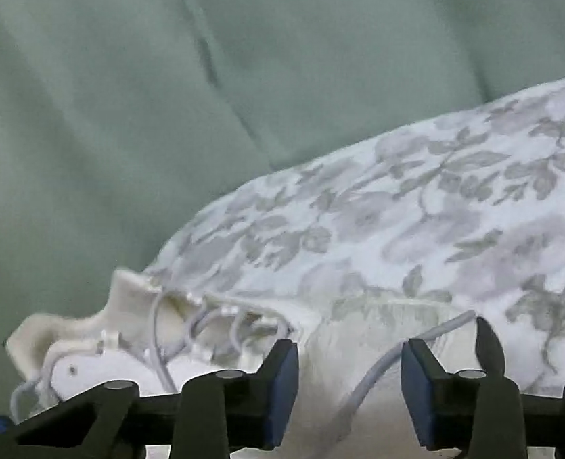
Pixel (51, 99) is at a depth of twenty-three inches.
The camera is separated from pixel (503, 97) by eighteen inches.
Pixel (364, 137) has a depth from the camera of twenty-one inches.
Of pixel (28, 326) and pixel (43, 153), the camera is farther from pixel (43, 153).
